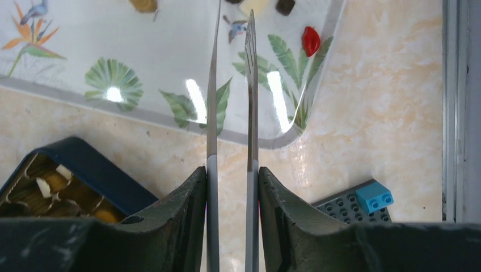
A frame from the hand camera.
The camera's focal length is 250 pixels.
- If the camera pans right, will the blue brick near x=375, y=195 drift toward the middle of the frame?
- Yes
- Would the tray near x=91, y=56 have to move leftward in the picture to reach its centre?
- No
